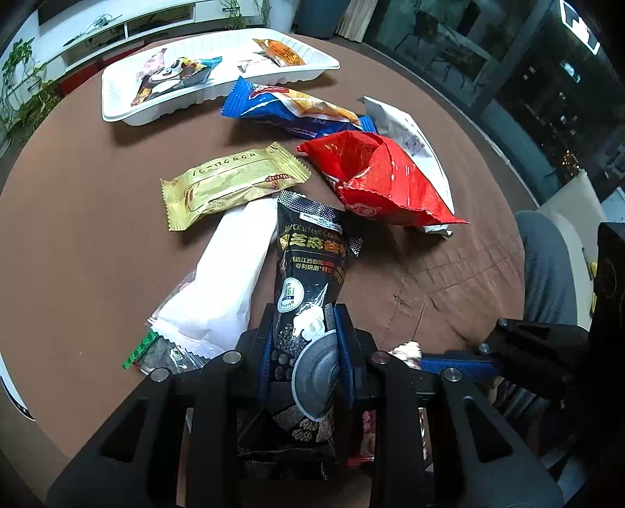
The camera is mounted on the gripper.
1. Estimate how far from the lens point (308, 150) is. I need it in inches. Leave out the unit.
7.5
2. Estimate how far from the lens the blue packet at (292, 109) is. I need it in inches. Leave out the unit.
7.1
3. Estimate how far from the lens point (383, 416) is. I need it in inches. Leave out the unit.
2.1
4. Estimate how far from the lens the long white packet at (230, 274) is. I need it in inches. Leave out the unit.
5.6
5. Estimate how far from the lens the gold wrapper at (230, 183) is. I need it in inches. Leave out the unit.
6.4
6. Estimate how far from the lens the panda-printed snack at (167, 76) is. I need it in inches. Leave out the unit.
6.8
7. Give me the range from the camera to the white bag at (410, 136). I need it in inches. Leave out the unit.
7.8
